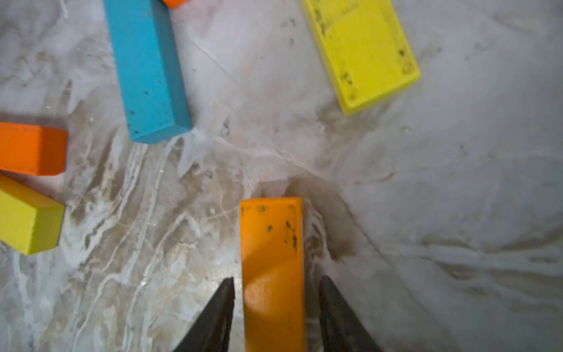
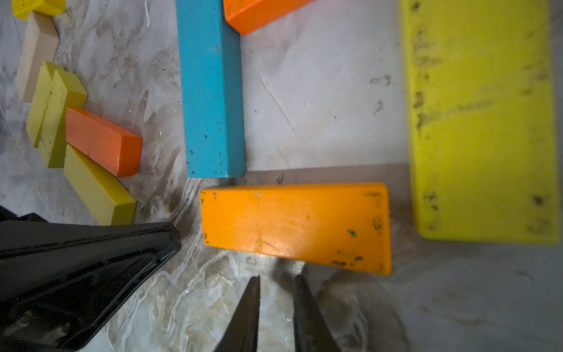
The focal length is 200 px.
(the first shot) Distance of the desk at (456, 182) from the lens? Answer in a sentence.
From the lens, the desk at (456, 182) is about 0.084 m away.
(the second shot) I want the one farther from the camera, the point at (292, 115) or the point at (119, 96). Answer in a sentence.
Between the point at (292, 115) and the point at (119, 96), the more distant from the lens is the point at (119, 96).
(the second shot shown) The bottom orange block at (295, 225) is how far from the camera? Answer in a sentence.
The bottom orange block at (295, 225) appears at a camera distance of 0.079 m.
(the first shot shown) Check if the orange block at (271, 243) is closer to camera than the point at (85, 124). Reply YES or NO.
YES.
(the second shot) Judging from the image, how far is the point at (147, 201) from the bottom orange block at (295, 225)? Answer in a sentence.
The point at (147, 201) and the bottom orange block at (295, 225) are 0.126 m apart.
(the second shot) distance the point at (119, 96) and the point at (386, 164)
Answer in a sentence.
In the real scene, the point at (119, 96) and the point at (386, 164) are separated by 0.194 m, point to point.
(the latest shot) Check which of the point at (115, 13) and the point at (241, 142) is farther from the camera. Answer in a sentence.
Looking at the point at (115, 13) and the point at (241, 142), the one further back is the point at (115, 13).
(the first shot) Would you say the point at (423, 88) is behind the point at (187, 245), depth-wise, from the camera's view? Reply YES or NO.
NO.
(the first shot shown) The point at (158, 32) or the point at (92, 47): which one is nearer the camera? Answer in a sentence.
Comparing how far the point at (158, 32) and the point at (92, 47) are from the camera, the nearer is the point at (158, 32).
